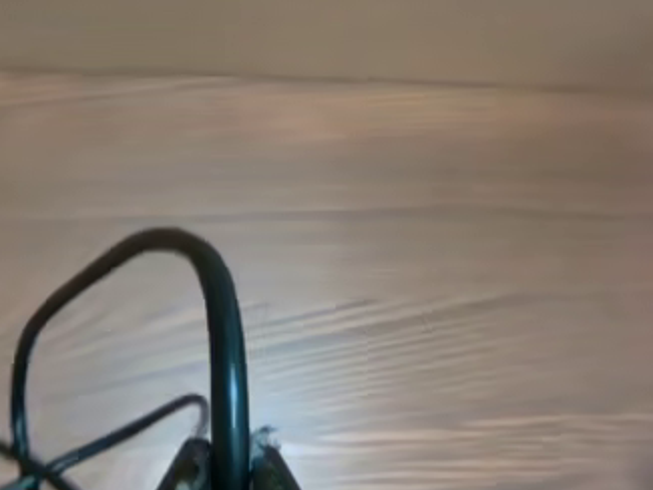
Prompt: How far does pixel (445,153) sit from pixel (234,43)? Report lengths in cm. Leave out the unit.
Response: 25.4

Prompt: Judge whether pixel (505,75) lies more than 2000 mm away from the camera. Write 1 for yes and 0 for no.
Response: 0

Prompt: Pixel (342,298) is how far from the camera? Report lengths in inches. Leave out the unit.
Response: 24.2

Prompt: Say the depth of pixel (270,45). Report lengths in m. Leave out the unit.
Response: 0.660

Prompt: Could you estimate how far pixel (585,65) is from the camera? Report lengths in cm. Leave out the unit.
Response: 79.0

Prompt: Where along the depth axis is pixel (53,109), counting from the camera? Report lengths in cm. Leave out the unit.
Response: 61.1

